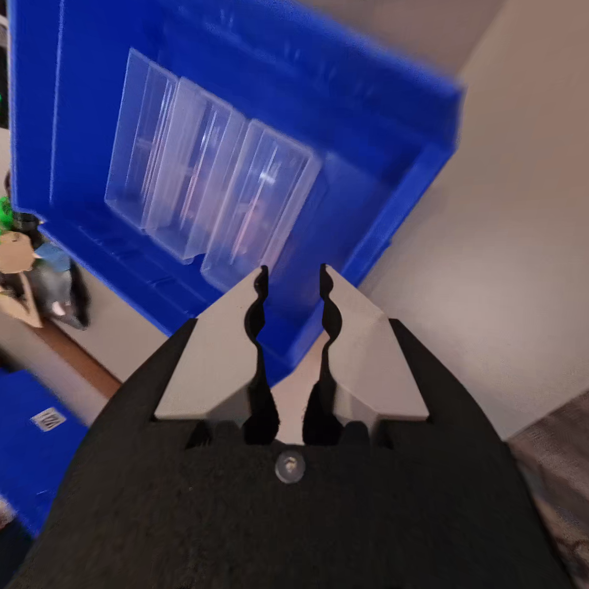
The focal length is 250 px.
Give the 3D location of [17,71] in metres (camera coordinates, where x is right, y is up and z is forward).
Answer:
(-0.204, 0.164, 0.182)

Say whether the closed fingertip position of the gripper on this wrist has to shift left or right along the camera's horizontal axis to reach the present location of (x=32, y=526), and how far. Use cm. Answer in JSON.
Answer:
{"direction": "left", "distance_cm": 40.1}

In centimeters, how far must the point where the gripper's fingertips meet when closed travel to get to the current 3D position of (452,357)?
17.3

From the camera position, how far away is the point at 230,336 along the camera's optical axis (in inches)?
3.39

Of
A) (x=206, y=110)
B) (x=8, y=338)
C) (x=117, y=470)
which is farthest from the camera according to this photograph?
(x=8, y=338)

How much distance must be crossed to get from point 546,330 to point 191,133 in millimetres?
350

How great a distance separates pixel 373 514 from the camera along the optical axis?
0.142 feet

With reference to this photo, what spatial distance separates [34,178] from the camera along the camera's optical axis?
22.3 centimetres

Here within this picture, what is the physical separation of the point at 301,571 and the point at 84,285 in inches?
19.28

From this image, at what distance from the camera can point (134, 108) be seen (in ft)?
0.77

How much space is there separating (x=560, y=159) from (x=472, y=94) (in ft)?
0.24

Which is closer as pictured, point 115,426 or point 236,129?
point 115,426

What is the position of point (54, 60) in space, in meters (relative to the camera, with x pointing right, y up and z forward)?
(-0.186, 0.182, 0.191)

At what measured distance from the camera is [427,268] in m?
0.21

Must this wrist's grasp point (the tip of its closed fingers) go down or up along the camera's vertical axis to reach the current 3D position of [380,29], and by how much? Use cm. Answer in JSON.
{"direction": "up", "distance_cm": 17.7}

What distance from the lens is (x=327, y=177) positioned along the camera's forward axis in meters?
0.22

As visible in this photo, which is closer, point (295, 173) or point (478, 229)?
point (478, 229)

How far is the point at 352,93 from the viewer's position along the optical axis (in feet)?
0.47

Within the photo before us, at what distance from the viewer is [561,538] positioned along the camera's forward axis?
0.86m

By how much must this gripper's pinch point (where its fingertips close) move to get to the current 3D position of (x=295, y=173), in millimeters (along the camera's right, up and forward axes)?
(1, 96, 72)

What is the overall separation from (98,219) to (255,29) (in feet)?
0.77

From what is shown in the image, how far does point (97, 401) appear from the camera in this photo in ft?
1.46

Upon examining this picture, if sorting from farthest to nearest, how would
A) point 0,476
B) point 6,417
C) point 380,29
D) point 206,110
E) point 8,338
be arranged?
1. point 8,338
2. point 6,417
3. point 0,476
4. point 206,110
5. point 380,29

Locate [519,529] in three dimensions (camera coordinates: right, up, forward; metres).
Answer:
(0.041, -0.043, 0.045)

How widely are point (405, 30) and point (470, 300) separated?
0.670 ft

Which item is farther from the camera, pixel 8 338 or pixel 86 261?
pixel 8 338

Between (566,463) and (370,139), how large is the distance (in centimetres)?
121.8
